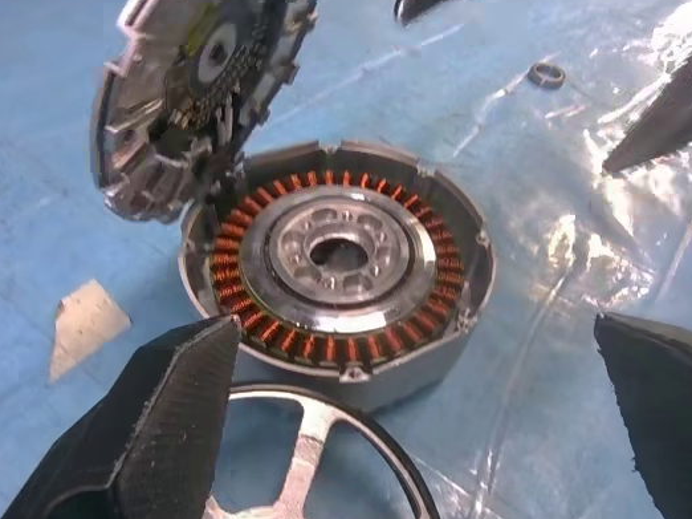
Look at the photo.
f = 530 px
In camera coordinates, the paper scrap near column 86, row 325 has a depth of 17 centimetres.
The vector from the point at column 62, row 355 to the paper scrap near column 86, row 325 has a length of 1 centimetre.
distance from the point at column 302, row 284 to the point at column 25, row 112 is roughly 17 centimetres
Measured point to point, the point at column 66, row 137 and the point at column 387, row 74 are 16 centimetres apart.
